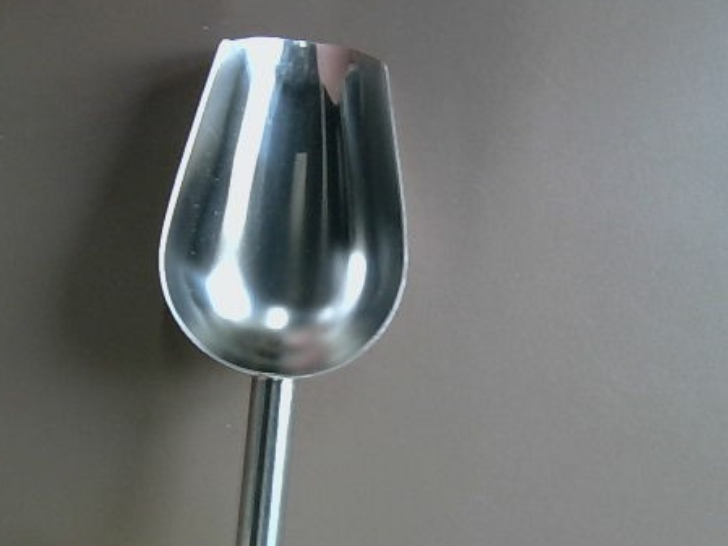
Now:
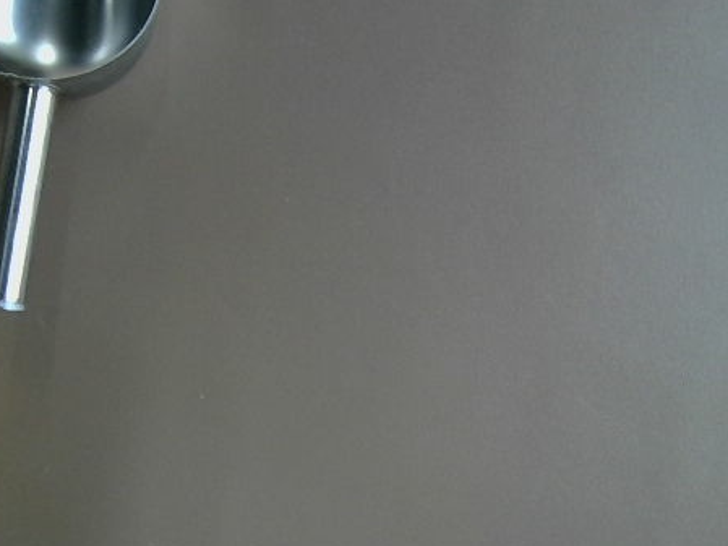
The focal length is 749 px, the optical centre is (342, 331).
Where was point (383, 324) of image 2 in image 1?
out of view
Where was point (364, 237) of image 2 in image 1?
[573, 472]
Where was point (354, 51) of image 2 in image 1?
[565, 287]
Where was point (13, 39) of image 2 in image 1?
[237, 311]
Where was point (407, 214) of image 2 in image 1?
[617, 447]
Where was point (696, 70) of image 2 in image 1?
out of view
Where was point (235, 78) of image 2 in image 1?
[447, 320]
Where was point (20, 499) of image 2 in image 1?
out of view
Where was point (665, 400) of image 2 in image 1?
out of view
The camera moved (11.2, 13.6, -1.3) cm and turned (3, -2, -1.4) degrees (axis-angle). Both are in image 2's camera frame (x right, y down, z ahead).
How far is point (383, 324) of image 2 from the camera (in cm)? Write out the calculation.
Match in image 1: out of view, so can't triangulate
Depth ≈ 37.0 cm
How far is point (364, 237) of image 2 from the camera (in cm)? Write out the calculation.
Match in image 1: (573, 472)
Lens distortion: small
With the camera's turn undone = (573, 472) rotated by (-3, 2, 1.4) degrees = (601, 521)
Parallax in y = 521 − 237 = 284 px
Pixels from centre = 521 − 331 = 190 px
Depth = (focal length × move down − pixels from centre × move ahead) ÷ parallax = (749 × 13.6 − 190 × (-1.3)) ÷ 284 = (10186.4 − (-247)) ÷ 284 = 10433.4 ÷ 284 = 36.7 cm
